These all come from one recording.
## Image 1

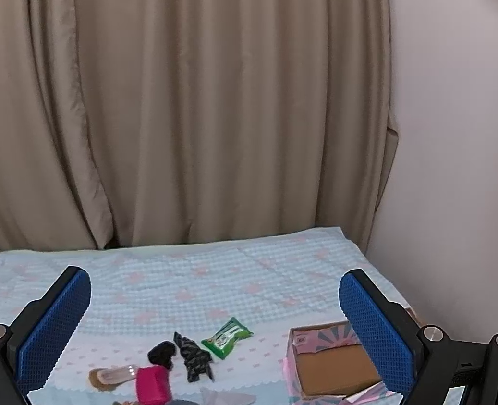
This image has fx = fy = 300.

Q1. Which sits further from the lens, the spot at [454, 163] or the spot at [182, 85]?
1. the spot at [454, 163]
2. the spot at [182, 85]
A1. 2

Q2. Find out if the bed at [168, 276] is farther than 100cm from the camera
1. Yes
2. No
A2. 2

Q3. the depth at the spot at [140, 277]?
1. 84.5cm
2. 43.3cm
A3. 1

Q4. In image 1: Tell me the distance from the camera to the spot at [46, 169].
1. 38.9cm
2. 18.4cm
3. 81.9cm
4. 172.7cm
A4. 3

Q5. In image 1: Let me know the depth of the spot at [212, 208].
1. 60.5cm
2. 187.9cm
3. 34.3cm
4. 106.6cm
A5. 4

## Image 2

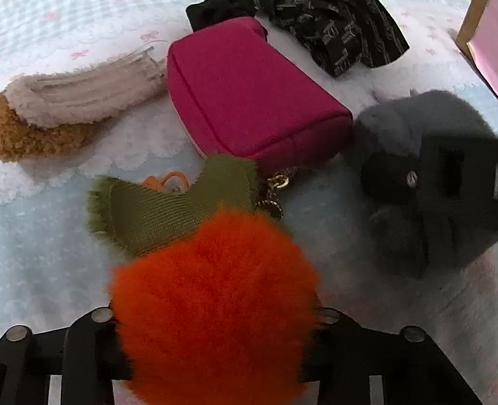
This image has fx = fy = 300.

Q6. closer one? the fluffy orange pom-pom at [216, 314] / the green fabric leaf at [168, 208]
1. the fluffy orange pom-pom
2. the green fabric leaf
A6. 1

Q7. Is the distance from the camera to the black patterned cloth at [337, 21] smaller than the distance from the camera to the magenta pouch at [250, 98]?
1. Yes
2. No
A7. 2

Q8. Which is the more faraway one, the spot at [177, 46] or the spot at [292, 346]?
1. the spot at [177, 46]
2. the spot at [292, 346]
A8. 1

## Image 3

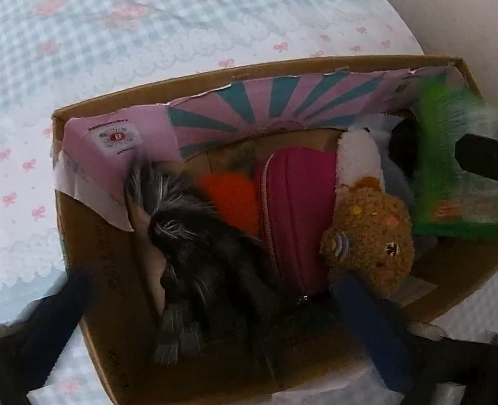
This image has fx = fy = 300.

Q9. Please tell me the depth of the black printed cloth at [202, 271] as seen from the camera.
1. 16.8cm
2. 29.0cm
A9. 1

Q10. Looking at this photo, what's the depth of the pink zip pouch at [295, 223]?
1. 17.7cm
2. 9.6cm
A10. 1

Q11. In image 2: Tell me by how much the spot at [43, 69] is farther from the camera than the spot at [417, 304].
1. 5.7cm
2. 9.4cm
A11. 1

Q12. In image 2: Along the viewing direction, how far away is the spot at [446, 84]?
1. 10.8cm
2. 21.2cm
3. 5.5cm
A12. 2

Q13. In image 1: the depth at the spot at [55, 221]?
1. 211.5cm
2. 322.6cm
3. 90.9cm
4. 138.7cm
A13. 3

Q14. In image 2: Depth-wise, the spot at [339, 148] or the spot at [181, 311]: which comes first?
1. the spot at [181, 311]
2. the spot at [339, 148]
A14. 1

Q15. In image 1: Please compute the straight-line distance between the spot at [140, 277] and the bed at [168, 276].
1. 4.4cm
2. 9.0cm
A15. 2

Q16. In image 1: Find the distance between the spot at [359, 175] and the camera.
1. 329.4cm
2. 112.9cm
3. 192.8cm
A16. 2

